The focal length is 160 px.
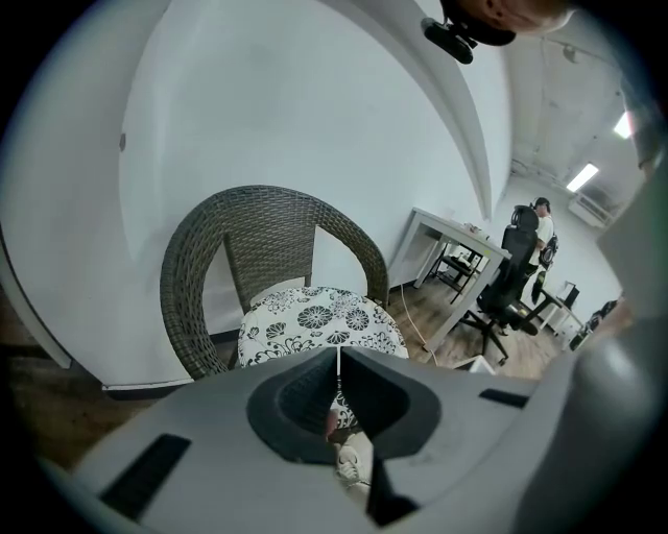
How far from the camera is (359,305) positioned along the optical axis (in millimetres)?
492

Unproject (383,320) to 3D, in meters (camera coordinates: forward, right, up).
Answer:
(0.437, 0.140, -0.157)

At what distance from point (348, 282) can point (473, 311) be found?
1.602m

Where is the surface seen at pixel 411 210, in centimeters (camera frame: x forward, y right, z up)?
(88.1, 46.5, 35.0)

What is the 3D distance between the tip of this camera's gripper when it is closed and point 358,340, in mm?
302

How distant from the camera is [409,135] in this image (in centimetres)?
56.5

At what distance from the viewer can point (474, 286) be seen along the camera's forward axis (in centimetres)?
68.5

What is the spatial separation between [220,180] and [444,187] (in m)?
1.349

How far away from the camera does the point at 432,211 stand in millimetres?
1052

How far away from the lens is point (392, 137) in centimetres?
53.1

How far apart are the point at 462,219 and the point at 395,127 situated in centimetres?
181.2

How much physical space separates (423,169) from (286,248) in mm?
870

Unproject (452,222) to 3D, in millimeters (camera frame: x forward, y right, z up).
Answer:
(984, 859, 329)

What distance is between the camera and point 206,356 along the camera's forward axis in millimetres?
142

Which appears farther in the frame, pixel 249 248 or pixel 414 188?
pixel 414 188

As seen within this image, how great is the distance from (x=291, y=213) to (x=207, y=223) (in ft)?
0.765

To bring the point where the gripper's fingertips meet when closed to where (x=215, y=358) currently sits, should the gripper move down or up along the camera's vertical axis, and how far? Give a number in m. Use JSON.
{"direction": "down", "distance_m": 0.065}

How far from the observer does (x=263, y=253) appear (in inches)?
14.54

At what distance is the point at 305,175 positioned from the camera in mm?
450

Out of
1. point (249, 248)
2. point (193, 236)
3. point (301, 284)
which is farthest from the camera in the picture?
point (301, 284)

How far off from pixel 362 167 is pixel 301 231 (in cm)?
35.9

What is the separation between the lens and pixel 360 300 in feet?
1.663

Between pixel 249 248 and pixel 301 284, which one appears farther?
pixel 301 284

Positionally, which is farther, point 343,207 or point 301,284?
point 343,207

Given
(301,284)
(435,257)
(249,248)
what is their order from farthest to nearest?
(435,257), (301,284), (249,248)

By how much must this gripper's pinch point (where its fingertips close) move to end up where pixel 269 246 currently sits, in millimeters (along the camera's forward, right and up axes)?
(272, -176, 106)

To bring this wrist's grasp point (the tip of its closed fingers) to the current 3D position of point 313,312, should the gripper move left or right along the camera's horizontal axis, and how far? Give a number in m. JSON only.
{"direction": "left", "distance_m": 0.071}
